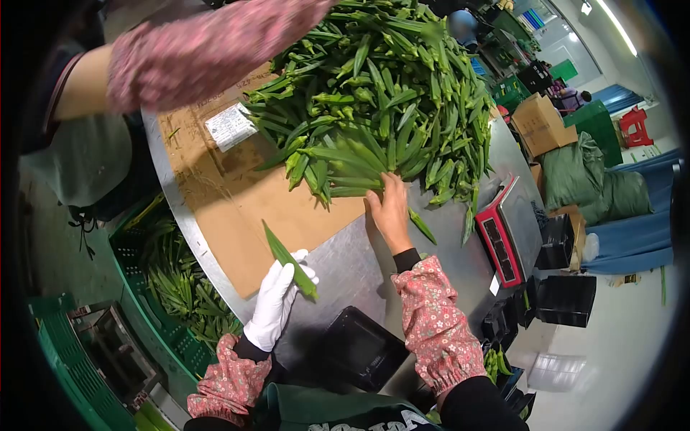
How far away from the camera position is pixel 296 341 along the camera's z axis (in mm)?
383

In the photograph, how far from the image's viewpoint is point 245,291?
0.35 metres

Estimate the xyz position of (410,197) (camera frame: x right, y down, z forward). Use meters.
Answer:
(0.147, -0.045, 0.532)

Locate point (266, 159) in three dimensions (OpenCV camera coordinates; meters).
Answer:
(-0.173, -0.116, 0.419)

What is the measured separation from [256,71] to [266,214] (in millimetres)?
379

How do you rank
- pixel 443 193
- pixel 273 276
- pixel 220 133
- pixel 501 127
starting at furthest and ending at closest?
pixel 501 127 > pixel 443 193 > pixel 220 133 > pixel 273 276

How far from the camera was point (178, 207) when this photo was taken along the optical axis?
13.57 inches

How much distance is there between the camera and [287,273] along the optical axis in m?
0.32

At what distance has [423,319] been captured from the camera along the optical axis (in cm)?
32.3

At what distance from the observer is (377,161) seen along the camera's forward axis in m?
0.46

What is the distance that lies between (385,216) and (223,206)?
0.31m

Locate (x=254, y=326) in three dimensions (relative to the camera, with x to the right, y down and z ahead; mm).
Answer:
(-148, 167, 281)

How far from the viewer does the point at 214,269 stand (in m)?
0.36

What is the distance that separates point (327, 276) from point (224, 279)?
206mm

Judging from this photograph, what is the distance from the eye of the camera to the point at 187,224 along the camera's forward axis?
0.35m

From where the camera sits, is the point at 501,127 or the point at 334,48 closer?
the point at 334,48

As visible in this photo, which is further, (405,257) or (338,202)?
(338,202)

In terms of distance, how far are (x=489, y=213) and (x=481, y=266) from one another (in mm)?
172

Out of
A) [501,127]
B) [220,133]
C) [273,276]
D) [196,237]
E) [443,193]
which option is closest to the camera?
[273,276]

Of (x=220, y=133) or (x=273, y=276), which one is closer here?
(x=273, y=276)

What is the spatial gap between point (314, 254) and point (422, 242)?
26.2cm

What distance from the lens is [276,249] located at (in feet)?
1.08

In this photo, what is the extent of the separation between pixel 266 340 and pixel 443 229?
489mm
